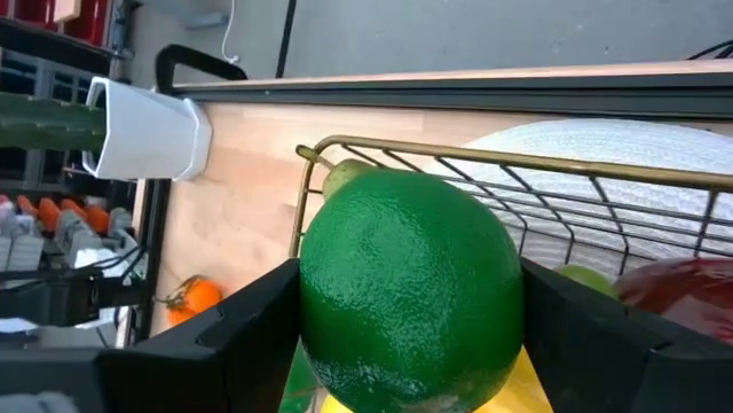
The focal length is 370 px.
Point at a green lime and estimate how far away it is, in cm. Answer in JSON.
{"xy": [408, 291], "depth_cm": 7.8}
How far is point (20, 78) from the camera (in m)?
3.114
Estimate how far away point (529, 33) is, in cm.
109.5
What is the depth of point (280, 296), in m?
0.083
